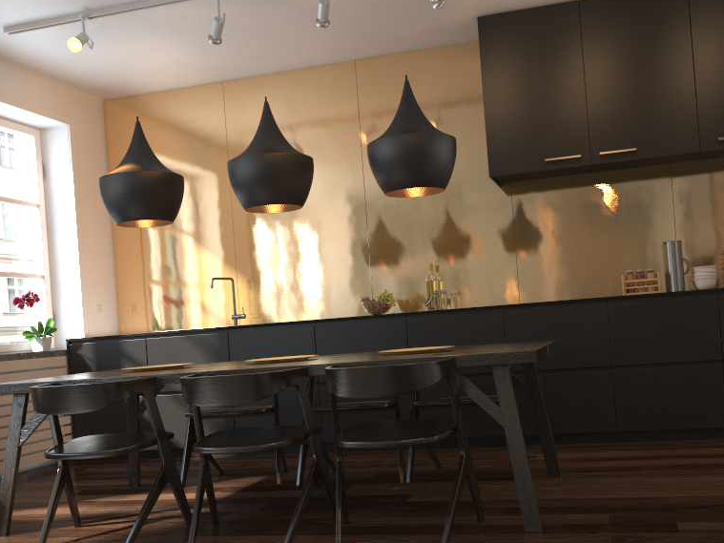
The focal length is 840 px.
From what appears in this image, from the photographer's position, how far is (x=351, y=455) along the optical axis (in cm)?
535

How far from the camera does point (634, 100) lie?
526 cm

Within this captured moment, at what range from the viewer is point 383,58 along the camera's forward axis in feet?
20.5

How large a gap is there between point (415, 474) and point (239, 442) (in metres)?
1.44

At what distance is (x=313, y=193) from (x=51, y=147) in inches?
78.9

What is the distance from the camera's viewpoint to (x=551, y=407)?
16.8 ft

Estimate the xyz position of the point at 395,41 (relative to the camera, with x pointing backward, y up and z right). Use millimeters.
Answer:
(-5984, 1601, 236)

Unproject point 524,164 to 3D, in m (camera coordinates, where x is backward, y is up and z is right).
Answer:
(-5.45, 0.69, 1.05)

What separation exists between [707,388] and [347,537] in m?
2.65

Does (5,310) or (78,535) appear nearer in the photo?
(78,535)

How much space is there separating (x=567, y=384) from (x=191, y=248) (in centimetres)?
315

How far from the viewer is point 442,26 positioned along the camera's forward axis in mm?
5742

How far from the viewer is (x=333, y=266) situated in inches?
248

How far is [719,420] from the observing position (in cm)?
482

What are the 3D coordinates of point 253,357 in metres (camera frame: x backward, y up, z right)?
(-5.71, -0.58, -0.73)

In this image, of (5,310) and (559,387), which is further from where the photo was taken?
(5,310)

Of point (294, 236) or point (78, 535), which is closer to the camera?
point (78, 535)

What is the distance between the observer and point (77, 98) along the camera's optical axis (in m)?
6.63

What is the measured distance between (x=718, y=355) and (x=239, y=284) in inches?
137

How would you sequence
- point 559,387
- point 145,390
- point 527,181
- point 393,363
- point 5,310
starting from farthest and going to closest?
point 5,310 → point 527,181 → point 559,387 → point 145,390 → point 393,363

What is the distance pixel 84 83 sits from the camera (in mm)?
6483

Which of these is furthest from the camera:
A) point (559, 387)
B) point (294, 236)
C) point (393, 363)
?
point (294, 236)

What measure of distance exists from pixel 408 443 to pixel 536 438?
2351 mm
